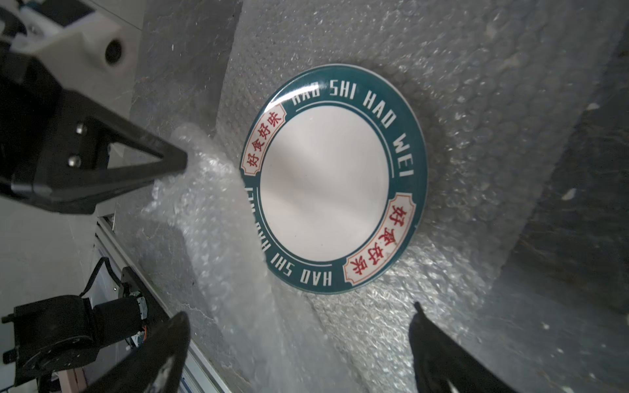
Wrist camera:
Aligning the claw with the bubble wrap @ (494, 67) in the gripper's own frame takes 4.8 inches right and 3.7 inches up.
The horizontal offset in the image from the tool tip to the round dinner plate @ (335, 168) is 1.0 inches right.
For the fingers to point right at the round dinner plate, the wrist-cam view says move up.
